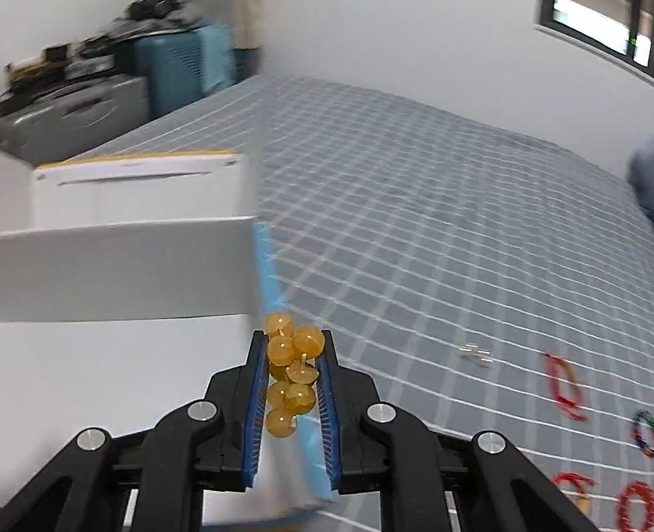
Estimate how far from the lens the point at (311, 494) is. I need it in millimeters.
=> 144 mm
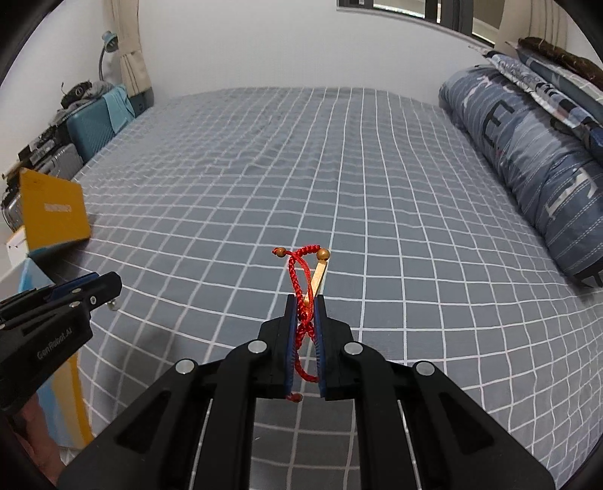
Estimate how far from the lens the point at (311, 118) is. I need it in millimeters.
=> 653 mm
